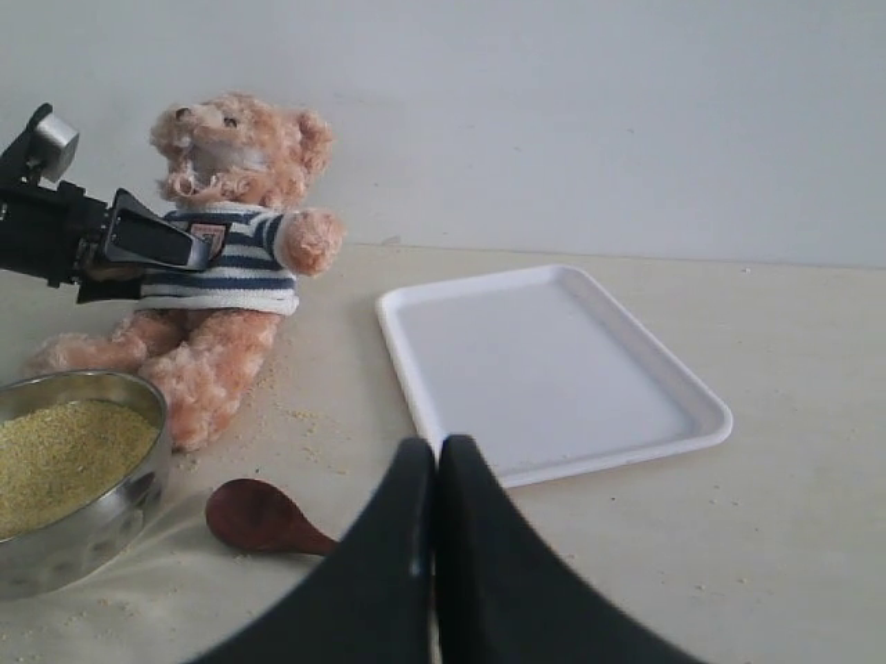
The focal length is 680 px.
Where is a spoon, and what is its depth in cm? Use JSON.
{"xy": [254, 518], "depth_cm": 37.5}
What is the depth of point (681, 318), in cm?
56.9
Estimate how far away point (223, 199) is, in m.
0.46
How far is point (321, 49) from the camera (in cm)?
63.2
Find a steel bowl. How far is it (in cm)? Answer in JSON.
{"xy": [44, 559], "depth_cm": 31.1}
